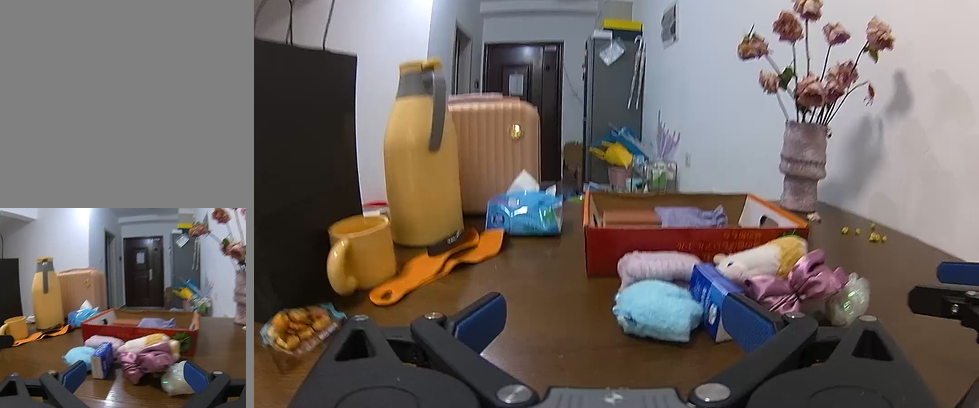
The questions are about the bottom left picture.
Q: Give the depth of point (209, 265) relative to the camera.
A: about 2.23m
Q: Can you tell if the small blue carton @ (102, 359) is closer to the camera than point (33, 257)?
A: yes
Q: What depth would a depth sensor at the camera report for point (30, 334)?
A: about 0.65m
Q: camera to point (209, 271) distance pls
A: about 2.25m
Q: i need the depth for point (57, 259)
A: about 3.18m
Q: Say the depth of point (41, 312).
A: about 0.70m
